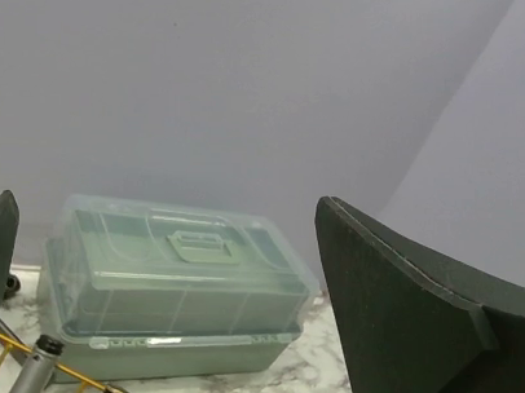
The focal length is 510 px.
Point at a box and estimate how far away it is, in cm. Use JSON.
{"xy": [154, 291], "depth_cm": 68.8}
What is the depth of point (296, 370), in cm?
93.8
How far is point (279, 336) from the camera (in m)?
0.83
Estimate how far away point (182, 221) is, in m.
0.83
